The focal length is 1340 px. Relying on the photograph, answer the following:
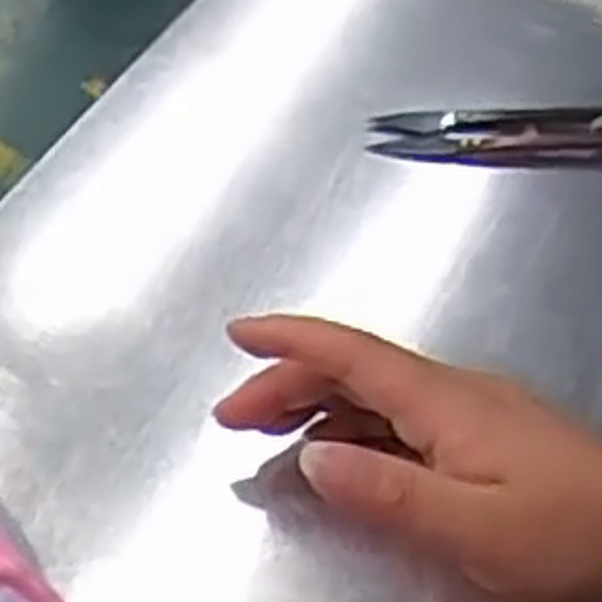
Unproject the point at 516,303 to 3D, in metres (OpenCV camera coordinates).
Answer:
(0.079, 0.001, 0.485)

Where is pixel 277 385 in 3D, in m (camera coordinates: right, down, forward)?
(-0.007, 0.026, 0.419)

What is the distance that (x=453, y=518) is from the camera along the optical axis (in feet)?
1.207

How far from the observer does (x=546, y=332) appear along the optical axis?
477 mm

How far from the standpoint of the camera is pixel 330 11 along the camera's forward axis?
57.4 centimetres

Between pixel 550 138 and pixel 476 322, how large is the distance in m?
0.089

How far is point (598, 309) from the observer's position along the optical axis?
48.3cm

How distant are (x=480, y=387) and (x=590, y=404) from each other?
9.1 centimetres

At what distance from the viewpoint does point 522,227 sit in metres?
0.501

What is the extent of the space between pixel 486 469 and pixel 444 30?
0.831 feet

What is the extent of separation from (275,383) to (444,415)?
0.210ft

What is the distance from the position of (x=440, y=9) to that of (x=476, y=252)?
0.130m

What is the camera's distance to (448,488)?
14.63 inches

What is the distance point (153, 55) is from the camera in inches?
21.99

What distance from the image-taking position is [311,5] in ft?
1.896

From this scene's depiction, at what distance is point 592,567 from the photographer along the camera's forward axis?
373mm

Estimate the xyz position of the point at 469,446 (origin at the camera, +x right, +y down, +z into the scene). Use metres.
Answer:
(0.047, 0.041, 0.374)
